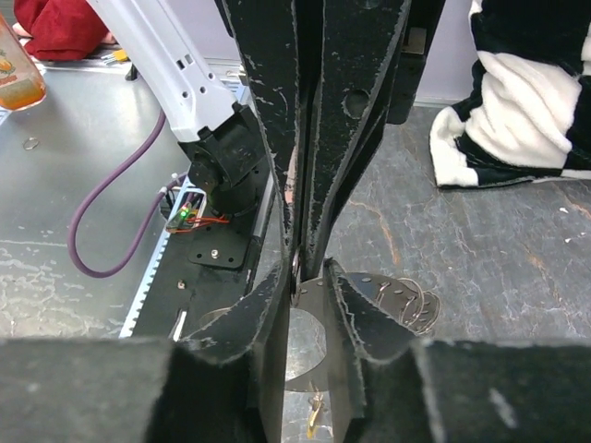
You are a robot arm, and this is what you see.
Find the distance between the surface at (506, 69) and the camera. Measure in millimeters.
473mm
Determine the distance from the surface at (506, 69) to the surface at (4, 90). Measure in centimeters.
72.7cm
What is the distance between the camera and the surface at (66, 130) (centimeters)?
64.0cm
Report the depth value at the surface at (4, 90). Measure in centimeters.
63.3cm
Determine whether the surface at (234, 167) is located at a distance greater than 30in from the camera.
no
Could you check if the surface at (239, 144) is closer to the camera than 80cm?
yes
